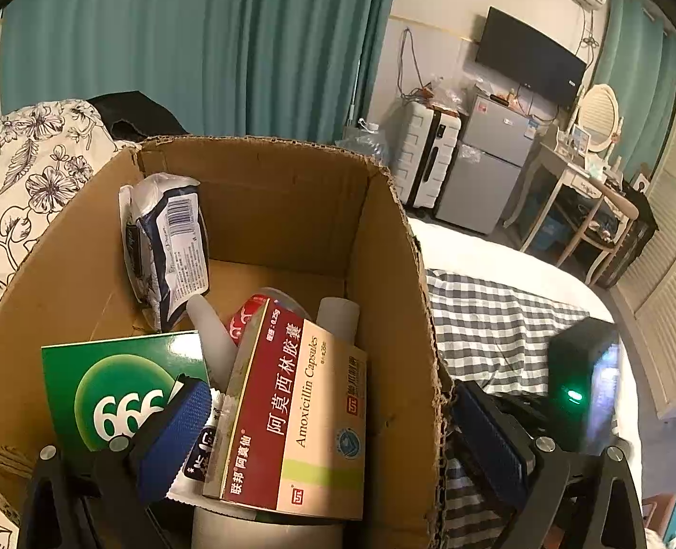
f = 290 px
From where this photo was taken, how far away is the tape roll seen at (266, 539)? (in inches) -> Around 3.1 in
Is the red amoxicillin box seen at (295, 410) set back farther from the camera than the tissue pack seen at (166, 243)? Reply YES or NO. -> NO
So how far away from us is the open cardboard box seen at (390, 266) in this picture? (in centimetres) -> Around 16.4 cm
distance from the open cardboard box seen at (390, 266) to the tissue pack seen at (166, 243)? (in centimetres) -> Around 15.6 cm
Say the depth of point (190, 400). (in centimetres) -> Around 8.5 cm
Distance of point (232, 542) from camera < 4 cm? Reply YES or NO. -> NO
